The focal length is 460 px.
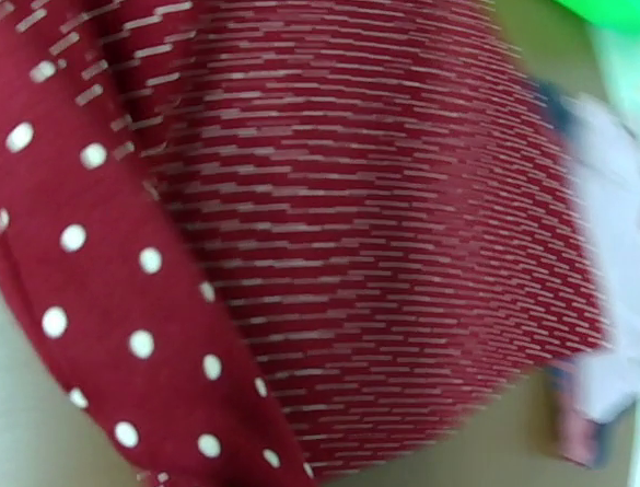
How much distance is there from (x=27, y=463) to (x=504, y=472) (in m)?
0.32

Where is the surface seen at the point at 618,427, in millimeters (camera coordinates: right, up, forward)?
(343, -197, 407)

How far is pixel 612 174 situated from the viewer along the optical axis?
0.986ft

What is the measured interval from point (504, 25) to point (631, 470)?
554 millimetres

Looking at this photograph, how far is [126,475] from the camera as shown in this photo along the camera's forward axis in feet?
0.59

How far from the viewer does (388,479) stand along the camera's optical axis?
247 millimetres

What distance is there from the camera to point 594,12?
0.40 m

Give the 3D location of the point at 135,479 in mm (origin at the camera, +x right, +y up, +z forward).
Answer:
(-88, -107, 181)

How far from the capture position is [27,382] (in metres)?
0.16

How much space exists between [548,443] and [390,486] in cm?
17.7

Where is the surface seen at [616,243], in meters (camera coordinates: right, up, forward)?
(0.238, 0.008, 0.313)

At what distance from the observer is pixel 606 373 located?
11.77 inches

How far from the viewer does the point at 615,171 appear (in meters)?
0.30

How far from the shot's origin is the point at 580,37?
414 mm

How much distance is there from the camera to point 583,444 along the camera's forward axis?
0.30 m

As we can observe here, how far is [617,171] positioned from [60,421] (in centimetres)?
40.0

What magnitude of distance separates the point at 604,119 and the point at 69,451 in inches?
16.23
